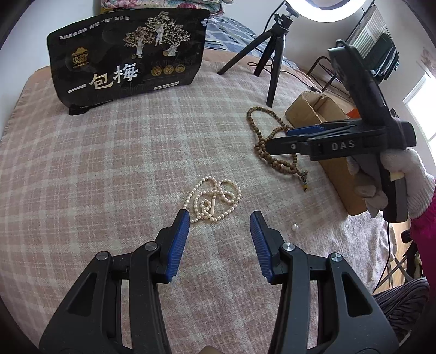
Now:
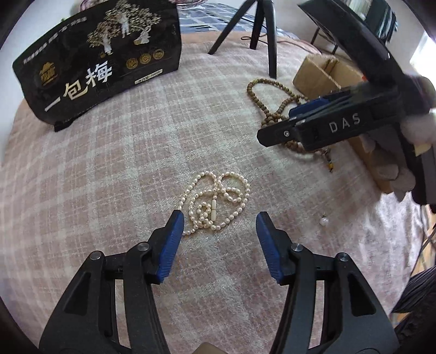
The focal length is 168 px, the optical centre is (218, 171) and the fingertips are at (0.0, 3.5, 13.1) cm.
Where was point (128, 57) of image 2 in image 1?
[154, 64]
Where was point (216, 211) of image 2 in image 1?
[214, 208]
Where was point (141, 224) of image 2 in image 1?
[153, 210]
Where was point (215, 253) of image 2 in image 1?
[211, 239]
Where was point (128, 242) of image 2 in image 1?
[141, 224]
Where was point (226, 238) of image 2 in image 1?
[220, 229]
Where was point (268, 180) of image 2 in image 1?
[254, 190]
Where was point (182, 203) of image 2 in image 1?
[189, 197]
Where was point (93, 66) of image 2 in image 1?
[123, 64]
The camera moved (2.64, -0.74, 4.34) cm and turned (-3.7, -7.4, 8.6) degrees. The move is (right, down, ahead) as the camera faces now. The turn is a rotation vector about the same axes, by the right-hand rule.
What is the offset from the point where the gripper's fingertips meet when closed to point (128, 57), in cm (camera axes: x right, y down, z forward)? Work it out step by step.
Match in image 1: (154, 64)
Lens distortion: too large to triangulate
Depth ≈ 15.9 cm
Right of the camera ≈ -11.9 cm
Down from the camera ≈ -15.1 cm
From the fingertips = (right, down, depth) - fingertips = (-11.9, -15.1, 15.9) - (0.0, 3.5, 13.1) = (-11.9, -18.6, 2.8) cm
If I closed now, would that point be between the fingertips? no
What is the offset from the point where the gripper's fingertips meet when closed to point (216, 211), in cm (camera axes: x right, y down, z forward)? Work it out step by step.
Match in image 1: (214, 208)
Lens distortion: small
Corrected for the turn = (214, 208) rotated by (3.7, 7.4, -8.6) degrees = (240, 196)
Disparity in x = 240 - 216 = 24 px
Pixels from centre = 240 - 218 = 22 px
Depth = (focal length × move right - pixels from centre × move ahead) / disparity = (168 × 2.64 - 22 × 4.34) / 24 = (443.52 - 95.48) / 24 = 348.04 / 24 = 14.5 cm
Right of the camera = (x - centre x) × depth / focal length = (216 - 218) × 14.5 / 168 = -0.2 cm
Down from the camera = (y - centre y) × depth / focal length = (211 - 171) × 14.5 / 168 = 3.5 cm
From the fingertips = (right, down, depth) - fingertips = (-0.2, 3.5, 14.5) - (0.0, 3.5, 13.1) = (-0.2, 0.0, 1.4) cm
If I closed now, would that point be between the fingertips? maybe
